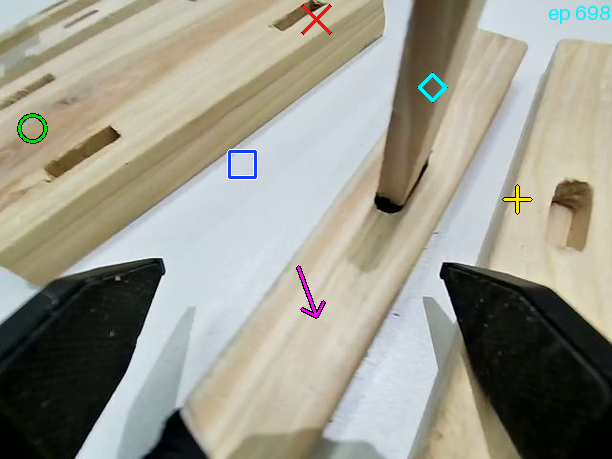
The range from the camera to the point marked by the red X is 195 mm.
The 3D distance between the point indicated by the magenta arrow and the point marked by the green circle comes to 198 mm.
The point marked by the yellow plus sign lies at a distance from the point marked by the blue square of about 138 mm.
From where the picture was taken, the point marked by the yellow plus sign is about 116 mm away.
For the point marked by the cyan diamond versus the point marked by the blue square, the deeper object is the point marked by the blue square.
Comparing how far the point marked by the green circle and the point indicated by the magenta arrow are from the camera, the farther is the point marked by the green circle.
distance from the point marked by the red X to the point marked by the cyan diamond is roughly 177 mm
